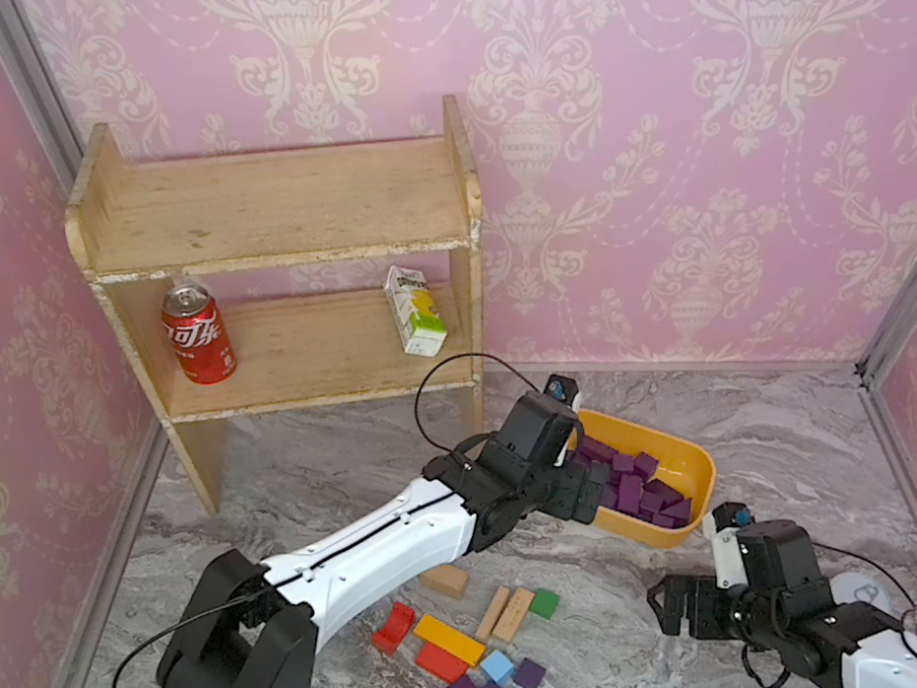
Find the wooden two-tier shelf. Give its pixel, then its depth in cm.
(259, 282), 113.3 cm
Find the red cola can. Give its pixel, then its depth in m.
(193, 324), 0.839 m
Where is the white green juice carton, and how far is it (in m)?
(421, 329), 0.905 m
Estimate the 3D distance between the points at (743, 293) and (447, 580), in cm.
64.6
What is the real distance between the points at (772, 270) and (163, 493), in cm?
97.1
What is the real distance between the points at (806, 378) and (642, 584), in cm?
50.2
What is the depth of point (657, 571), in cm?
99.5
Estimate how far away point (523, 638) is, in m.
0.930
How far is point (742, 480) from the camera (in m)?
1.088
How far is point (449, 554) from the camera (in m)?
0.612
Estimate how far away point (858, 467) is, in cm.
110.7
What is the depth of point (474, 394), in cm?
94.2
